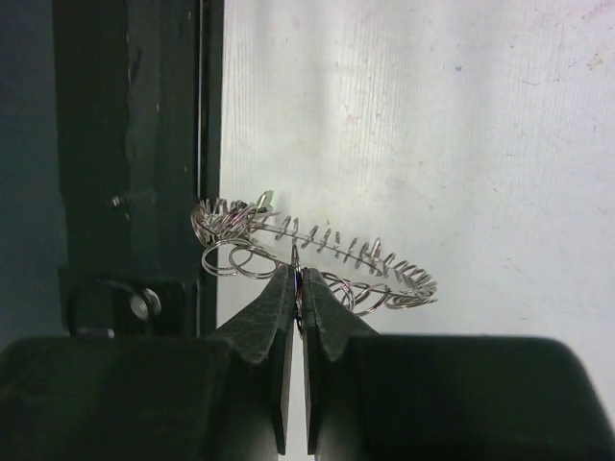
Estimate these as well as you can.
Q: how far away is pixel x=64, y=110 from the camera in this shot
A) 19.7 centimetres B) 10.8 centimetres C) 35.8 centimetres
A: C)
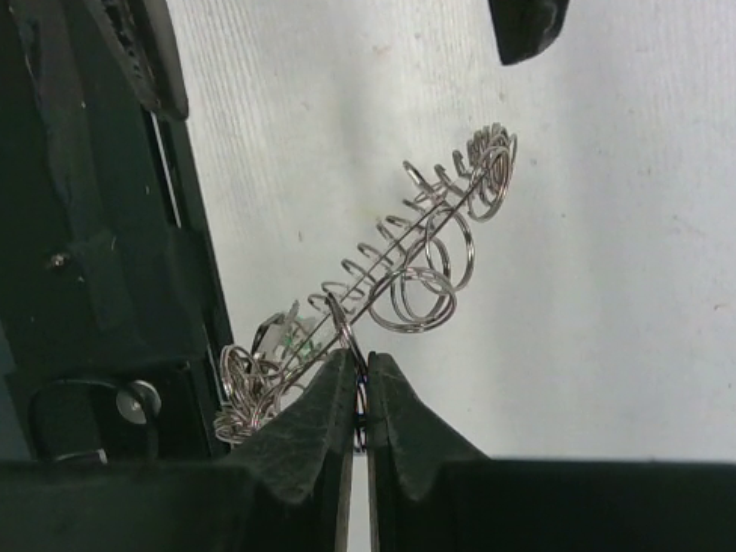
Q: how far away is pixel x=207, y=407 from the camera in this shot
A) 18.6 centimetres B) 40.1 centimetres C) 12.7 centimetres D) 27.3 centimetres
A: B)
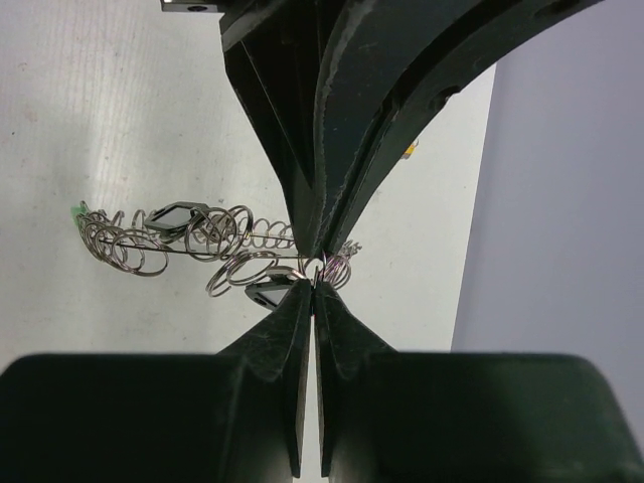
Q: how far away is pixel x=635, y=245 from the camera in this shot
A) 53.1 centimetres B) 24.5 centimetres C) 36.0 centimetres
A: A)
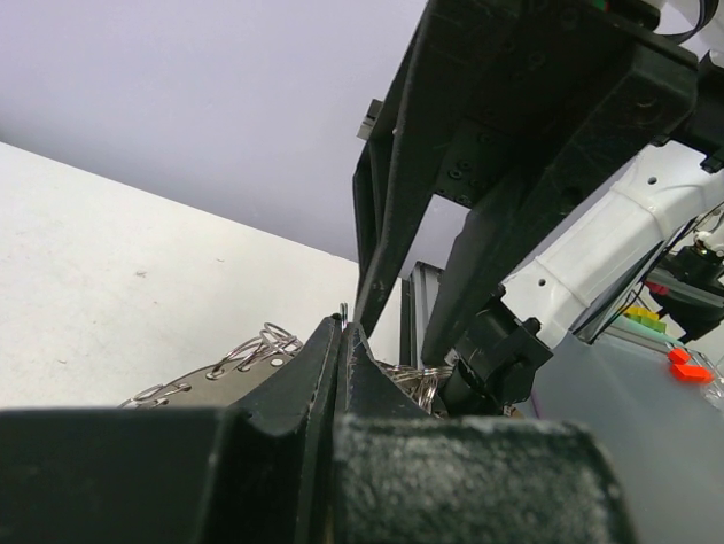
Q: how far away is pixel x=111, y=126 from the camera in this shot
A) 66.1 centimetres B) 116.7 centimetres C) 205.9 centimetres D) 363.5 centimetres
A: A)
